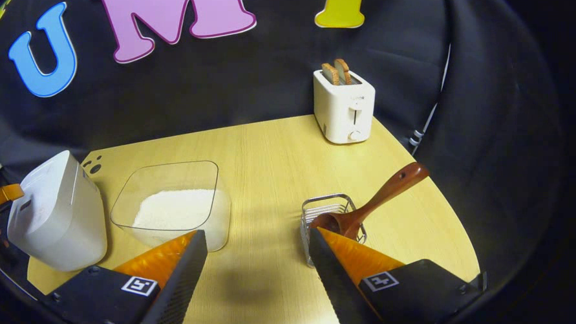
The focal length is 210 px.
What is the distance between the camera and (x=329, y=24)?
0.432m

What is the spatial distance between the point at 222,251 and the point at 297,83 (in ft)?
1.734

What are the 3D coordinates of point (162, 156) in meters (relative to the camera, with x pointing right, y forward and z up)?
(-0.381, 0.554, 0.013)

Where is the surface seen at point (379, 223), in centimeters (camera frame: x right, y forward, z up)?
(17.7, 35.3, -13.1)

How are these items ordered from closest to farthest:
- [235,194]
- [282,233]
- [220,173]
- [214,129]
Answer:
1. [282,233]
2. [235,194]
3. [220,173]
4. [214,129]

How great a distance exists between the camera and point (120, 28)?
0.249 metres

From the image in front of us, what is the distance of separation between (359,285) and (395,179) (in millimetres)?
152

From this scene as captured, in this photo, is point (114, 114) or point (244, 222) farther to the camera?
point (114, 114)

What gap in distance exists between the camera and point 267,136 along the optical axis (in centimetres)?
59.9

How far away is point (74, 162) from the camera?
0.264 meters

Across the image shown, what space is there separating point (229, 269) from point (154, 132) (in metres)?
0.549

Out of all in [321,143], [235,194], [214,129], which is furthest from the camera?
[214,129]

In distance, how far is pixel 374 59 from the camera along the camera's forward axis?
1.762 ft

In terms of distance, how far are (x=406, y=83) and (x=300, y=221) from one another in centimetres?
58.9

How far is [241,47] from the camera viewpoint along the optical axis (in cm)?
42.5

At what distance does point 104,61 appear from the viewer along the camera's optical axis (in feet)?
0.982

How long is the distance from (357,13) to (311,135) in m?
0.429

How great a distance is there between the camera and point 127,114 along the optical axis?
481 millimetres

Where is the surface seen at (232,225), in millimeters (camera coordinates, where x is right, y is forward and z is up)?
(-102, 375, -141)

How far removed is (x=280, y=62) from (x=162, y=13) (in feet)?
1.101

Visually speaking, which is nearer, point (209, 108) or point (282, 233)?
point (282, 233)

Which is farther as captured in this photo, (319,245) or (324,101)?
(324,101)

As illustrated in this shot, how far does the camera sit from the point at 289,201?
1.364 ft
